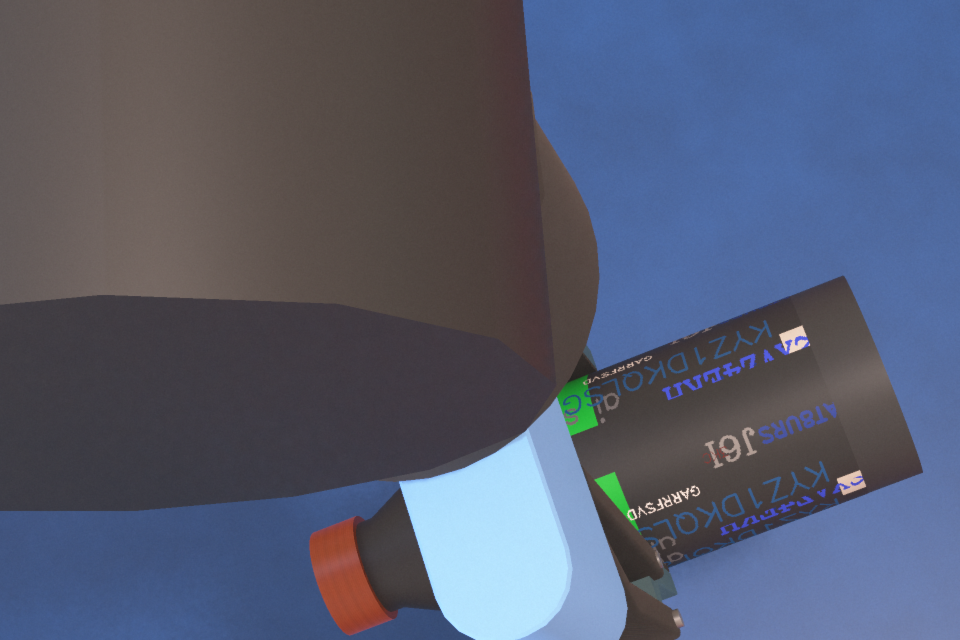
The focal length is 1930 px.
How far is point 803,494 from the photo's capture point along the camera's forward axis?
0.493 metres

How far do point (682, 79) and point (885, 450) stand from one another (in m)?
0.301

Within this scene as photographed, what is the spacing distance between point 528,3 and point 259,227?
60.6cm

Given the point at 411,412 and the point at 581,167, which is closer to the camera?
the point at 411,412

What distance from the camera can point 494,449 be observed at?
33.4cm

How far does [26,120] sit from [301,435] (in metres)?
0.065

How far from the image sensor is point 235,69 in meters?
0.184

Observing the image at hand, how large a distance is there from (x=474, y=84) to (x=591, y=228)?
0.138 m

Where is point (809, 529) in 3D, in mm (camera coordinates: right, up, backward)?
(121, -77, -706)

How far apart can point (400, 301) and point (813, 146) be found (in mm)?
580

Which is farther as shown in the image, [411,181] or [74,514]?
[74,514]

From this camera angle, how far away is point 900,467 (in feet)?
1.616

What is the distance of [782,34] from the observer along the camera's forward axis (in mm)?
761

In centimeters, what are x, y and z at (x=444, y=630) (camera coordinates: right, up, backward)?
(-1.3, -11.4, -70.6)

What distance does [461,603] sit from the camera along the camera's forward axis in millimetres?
333

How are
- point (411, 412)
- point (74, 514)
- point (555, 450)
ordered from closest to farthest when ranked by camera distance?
point (411, 412)
point (555, 450)
point (74, 514)

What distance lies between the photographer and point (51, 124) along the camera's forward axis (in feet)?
0.584

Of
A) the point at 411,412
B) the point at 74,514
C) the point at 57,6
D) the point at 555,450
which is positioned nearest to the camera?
the point at 57,6

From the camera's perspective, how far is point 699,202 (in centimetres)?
74.4

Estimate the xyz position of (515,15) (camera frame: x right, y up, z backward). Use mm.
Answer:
(4, 36, -225)

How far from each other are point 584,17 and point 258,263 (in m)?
0.605

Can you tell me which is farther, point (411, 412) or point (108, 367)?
point (411, 412)

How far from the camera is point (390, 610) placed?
0.524 meters
